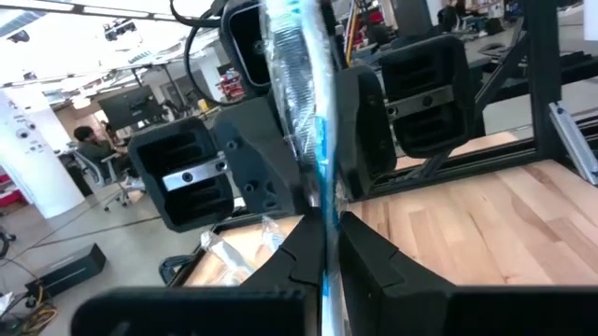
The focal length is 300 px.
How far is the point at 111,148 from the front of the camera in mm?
3924

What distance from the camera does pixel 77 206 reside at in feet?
16.39

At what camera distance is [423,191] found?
60.0cm

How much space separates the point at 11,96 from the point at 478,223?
239.84 inches

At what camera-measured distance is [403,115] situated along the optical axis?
0.17 meters

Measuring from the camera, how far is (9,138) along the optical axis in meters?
4.34

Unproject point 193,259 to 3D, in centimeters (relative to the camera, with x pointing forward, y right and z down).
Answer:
(63.9, -22.8, 18.7)

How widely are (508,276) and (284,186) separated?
1.256ft

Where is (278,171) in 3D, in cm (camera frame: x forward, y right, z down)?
(11.6, -0.9, 0.0)

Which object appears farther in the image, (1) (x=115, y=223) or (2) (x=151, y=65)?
(2) (x=151, y=65)

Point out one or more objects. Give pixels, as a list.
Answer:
- wrapped toothbrush (304,121)

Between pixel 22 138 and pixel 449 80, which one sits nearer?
pixel 449 80

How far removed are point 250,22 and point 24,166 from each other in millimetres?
5953

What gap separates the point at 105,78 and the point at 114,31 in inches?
28.61

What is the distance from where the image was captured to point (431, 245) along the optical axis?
46.1cm

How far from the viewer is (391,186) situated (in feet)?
2.08

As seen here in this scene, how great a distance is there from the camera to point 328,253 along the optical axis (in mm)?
99

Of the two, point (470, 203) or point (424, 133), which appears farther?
point (470, 203)
